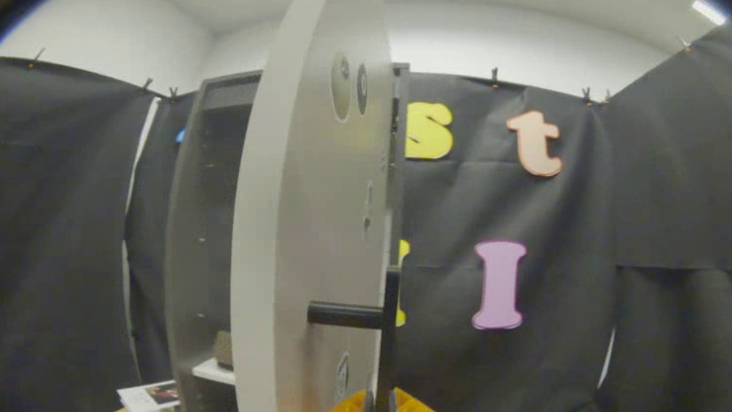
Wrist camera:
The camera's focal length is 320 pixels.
Query: For point (166, 206) and the shelf seen at (215, 370), which is farther from the camera? Answer in a sentence.
Result: Point (166, 206), it's more distant.
Query: Okay, point (552, 144) versus point (204, 261): which one's closer to the camera? Tell me briefly.
Result: Point (204, 261).
Query: Assess if point (225, 85) is at a larger distance from the camera than point (530, 204).
Result: no
Query: Quick one: depth of point (606, 211)? Tell me briefly.
Result: Somewhere near 87.2 cm.
